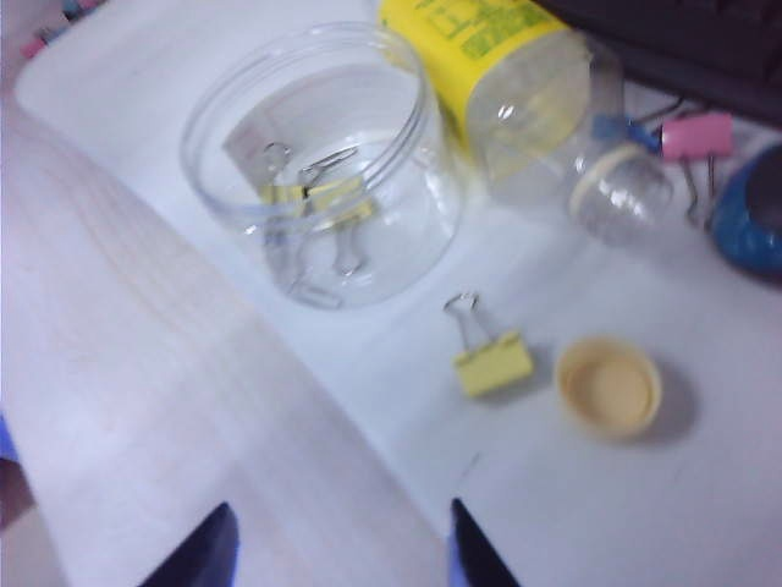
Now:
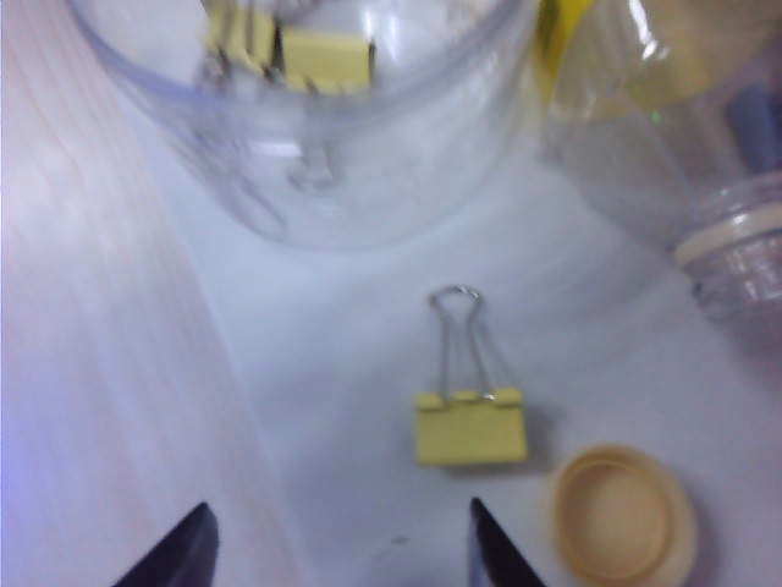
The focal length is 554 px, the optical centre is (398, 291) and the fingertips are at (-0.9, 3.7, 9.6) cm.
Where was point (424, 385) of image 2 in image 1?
[456, 353]
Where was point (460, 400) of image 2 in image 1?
[479, 349]
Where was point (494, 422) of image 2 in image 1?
[505, 355]
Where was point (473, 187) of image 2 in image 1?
[452, 236]
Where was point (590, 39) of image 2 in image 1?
[471, 120]
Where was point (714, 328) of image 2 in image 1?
[623, 254]
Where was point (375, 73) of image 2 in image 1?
[363, 183]
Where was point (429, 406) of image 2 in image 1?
[461, 359]
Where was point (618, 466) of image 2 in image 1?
[598, 356]
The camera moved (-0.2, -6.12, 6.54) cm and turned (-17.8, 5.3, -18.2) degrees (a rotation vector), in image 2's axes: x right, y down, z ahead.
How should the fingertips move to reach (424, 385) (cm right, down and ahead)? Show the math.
Same point in image 1: (456, 353)
Lens distortion: small
With the camera's turn undone = (456, 353) rotated by (17.8, -5.3, 18.2) degrees = (410, 189)
Disparity in y = 189 - 385 = -196 px
Pixels from centre = 189 - 291 = -102 px
Depth = (focal length × move down - pixels from centre × move ahead) / disparity = (554 × (-6.12) - (-102) × 6.54) / (-196) = (-3390.48 - (-667.08)) / (-196) = -2723.4 / (-196) = 13.9 cm
Right of the camera = (x - centre x) × depth / focal length = (424 - 398) × 13.9 / 554 = 0.7 cm
Down from the camera = (y - centre y) × depth / focal length = (385 - 291) × 13.9 / 554 = 2.4 cm
Offset = (right, down, depth) - fingertips = (0.7, 2.4, 13.9) - (-0.9, 3.7, 9.6) = (1.6, -1.3, 4.3) cm
Would closing now pinch that exact spot? no
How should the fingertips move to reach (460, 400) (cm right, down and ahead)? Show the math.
Same point in image 1: (479, 349)
Lens distortion: small
With the camera's turn undone = (479, 349) rotated by (17.8, -5.3, 18.2) degrees = (433, 193)
Disparity in y = 193 - 400 = -207 px
Pixels from centre = 193 - 291 = -98 px
Depth = (focal length × move down - pixels from centre × move ahead) / disparity = (554 × (-6.12) - (-98) × 6.54) / (-207) = (-3390.48 - (-640.92)) / (-207) = -2749.56 / (-207) = 13.3 cm
Right of the camera = (x - centre x) × depth / focal length = (460 - 398) × 13.3 / 554 = 1.5 cm
Down from the camera = (y - centre y) × depth / focal length = (400 - 291) × 13.3 / 554 = 2.6 cm
Offset = (right, down, depth) - fingertips = (1.5, 2.6, 13.3) - (-0.9, 3.7, 9.6) = (2.4, -1.1, 3.7) cm
Would closing now pinch that exact spot? no
